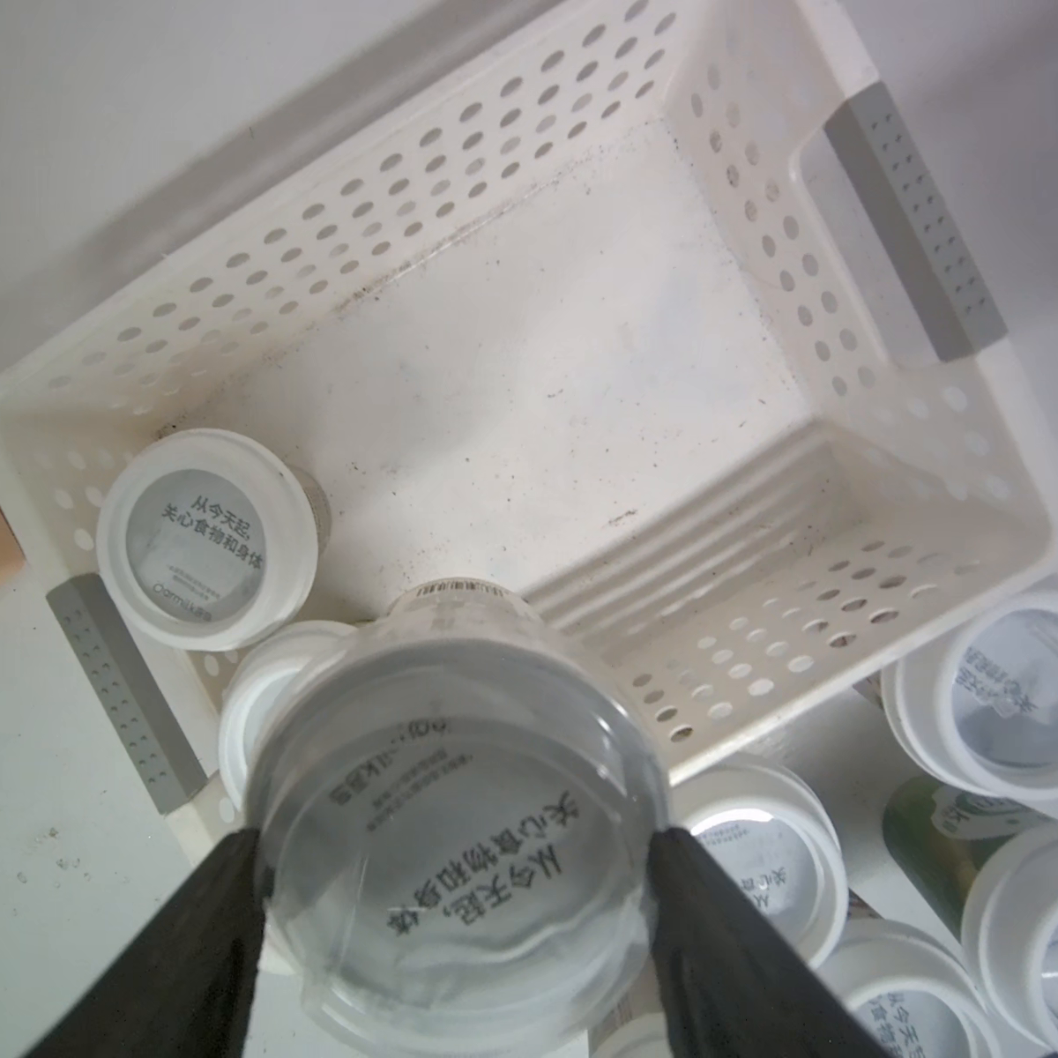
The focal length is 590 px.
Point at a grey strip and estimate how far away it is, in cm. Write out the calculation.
Position in the image: (80, 604)
Opposite edges: (68, 580), (186, 801)
Apparent size = sqrt((186 - 68)^2 + (801 - 580)^2) = 251 px
Physical size: about 7.8 cm
Distance = focal length * physical size / apparent size = 590 * 7.8 / 251 = 18.3 cm
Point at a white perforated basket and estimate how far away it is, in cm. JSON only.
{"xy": [569, 321], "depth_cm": 25.8}
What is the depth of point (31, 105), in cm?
27.0
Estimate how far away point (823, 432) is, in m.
0.25
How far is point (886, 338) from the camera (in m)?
0.21
